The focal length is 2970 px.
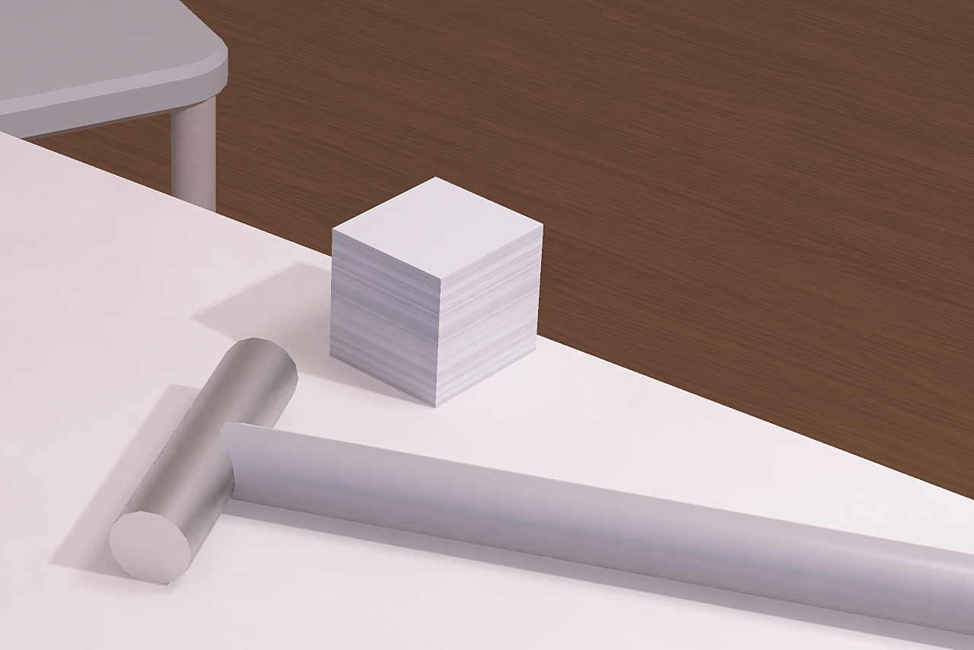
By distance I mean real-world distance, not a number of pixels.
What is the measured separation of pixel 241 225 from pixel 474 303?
5.74 inches

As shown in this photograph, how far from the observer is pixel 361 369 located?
1041 millimetres

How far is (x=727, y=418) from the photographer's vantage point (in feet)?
3.37

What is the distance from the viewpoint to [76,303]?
107.3 centimetres

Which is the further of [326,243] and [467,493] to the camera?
[326,243]

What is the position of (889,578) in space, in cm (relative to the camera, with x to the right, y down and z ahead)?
(12.4, 7.8, 91.2)

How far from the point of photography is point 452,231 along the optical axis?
102.6 cm

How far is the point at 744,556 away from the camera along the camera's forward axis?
92.0cm

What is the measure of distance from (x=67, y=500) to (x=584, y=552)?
170 mm

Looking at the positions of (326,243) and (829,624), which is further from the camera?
(326,243)

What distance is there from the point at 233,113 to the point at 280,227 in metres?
0.23

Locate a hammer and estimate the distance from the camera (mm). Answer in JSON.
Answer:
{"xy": [504, 511], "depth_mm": 935}

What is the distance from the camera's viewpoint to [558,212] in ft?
8.68

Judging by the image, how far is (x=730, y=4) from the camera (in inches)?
120.10

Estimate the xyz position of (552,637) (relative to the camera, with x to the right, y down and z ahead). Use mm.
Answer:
(20, 96, 912)

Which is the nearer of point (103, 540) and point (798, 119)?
point (103, 540)

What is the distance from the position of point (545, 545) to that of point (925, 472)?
1.41 m

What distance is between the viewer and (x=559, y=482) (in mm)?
941
